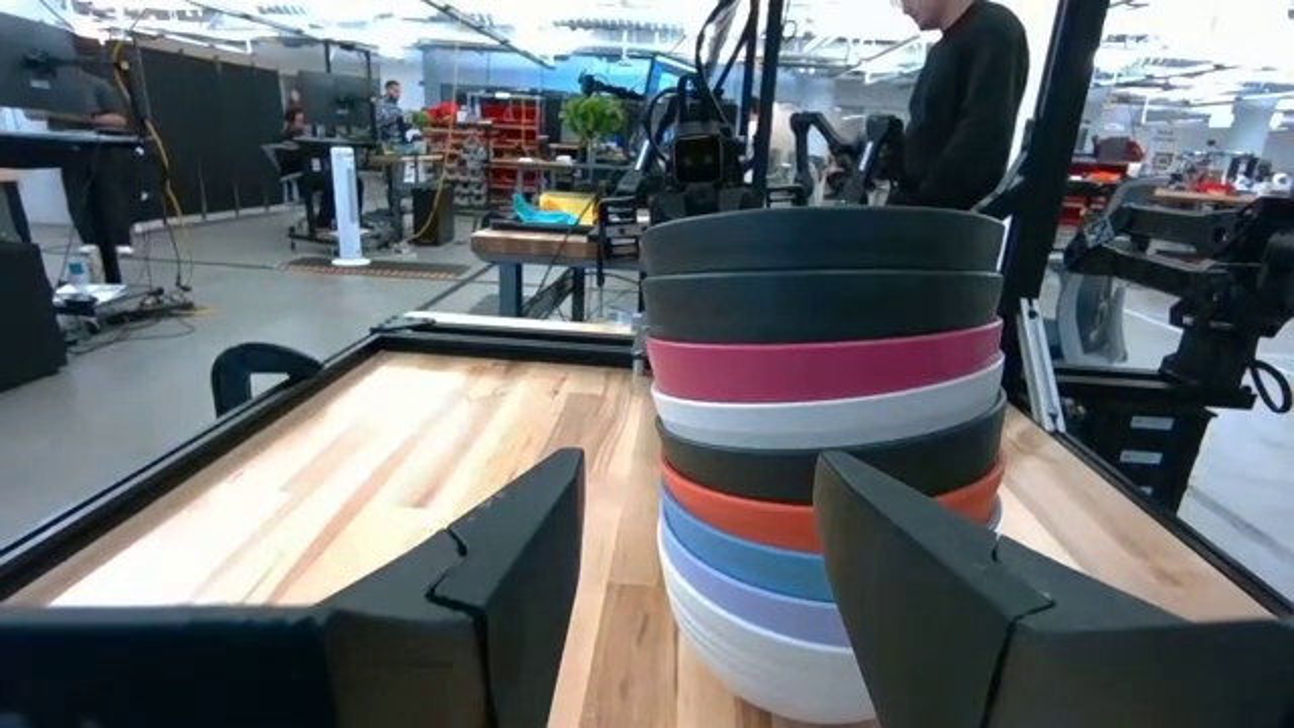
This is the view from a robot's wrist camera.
Q1. If you measured the black bowl near (793,239) with a tape, what would you get along its longest side?
A1. I'd guess 131 millimetres.

Q2. The white bowl near (838,423) is how far from the camera?
A2. That's 217 millimetres.

Q3. Quick check: width of the black bowl near (793,239)?
A3. I'd estimate 19 millimetres.

Q4. Need depth of the black bowl near (793,239) from the camera.
A4. The camera is 216 millimetres from the black bowl near (793,239).

